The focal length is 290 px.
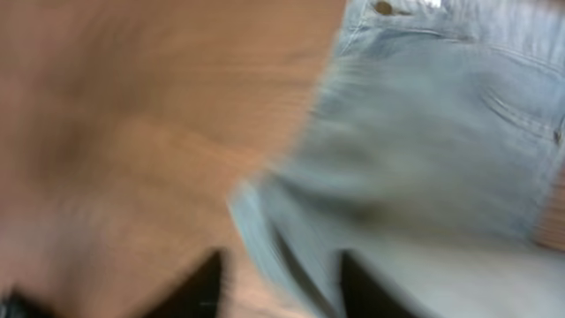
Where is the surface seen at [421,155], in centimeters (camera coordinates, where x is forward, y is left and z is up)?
(28.0, -13.9, 0.2)

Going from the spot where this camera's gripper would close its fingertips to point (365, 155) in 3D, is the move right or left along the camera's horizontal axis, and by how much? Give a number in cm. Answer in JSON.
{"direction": "right", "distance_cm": 8.9}

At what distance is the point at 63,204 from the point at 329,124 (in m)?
0.46

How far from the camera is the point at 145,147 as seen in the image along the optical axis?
401 mm

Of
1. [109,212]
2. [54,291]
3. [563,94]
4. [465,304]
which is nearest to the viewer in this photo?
[563,94]

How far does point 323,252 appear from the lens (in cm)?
32.1

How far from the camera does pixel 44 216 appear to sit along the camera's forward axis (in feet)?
1.60

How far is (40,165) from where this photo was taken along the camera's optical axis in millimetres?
484

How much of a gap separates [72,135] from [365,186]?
45.1cm

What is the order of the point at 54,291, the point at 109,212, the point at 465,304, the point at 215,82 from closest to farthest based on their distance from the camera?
the point at 465,304, the point at 215,82, the point at 109,212, the point at 54,291

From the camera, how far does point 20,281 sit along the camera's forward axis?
522 millimetres

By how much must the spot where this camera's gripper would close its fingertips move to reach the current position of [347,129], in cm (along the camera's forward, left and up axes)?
(20.9, -7.2, 6.5)

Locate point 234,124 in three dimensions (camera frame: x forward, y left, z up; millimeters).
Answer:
(351, 56, 40)

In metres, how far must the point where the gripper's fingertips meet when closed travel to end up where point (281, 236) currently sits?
0.25

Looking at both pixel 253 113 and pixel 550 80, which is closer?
pixel 550 80

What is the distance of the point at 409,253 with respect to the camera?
29.0cm

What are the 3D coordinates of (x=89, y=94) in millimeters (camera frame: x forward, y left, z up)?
(434, 291, 98)

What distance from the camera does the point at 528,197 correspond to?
0.25m

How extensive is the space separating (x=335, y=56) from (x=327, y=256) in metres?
0.22

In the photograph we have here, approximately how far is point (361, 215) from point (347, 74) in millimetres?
150

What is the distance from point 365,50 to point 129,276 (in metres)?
0.45

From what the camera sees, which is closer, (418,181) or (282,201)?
(418,181)

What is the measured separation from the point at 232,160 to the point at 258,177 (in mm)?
40

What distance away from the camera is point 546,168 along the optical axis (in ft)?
0.81

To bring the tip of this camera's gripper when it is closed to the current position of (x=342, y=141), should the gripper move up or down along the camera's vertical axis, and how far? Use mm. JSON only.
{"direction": "up", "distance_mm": 52}

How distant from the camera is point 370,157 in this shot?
297 mm

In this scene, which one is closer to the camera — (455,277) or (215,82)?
(455,277)
